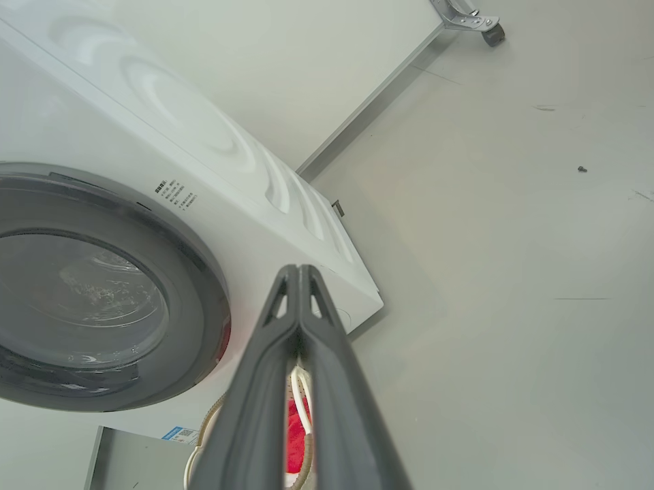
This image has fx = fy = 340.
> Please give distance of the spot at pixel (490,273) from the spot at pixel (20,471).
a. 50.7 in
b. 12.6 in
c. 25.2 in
a
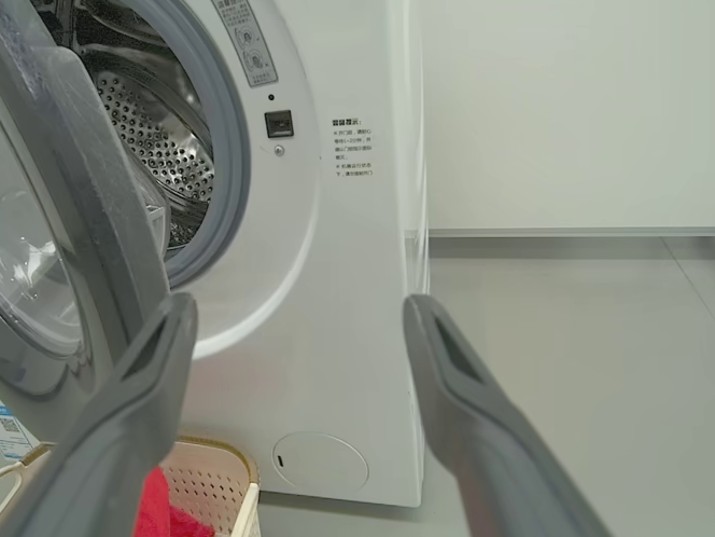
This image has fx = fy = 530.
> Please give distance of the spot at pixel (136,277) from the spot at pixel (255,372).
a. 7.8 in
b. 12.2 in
b
